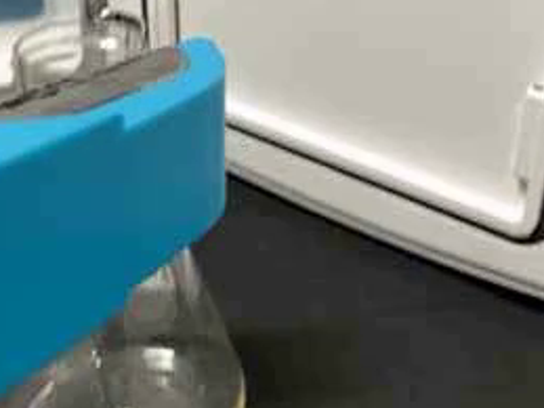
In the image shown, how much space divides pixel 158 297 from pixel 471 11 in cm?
14.7

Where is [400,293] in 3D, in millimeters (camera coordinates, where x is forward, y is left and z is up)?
(358, -50, -35)

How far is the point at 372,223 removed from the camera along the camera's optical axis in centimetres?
37.7

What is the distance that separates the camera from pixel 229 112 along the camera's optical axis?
1.348 ft

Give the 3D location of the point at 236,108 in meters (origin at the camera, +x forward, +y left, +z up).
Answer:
(0.411, 0.016, 0.043)

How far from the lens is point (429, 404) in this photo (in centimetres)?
31.0

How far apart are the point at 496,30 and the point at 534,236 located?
76 millimetres

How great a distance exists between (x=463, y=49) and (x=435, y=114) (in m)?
0.029

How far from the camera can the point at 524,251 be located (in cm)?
33.6

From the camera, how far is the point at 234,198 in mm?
414

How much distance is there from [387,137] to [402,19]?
0.049 metres

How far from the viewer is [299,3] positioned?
36.7 centimetres

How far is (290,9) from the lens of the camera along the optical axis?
37.0cm

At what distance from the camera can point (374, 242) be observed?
0.385 m

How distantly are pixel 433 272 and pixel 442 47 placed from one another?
93 millimetres

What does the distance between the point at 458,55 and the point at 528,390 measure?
11.8 cm

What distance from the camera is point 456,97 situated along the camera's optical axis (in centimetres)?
33.3

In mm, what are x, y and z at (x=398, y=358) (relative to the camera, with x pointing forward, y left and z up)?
(328, -45, -55)

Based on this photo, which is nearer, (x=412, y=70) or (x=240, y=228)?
(x=412, y=70)
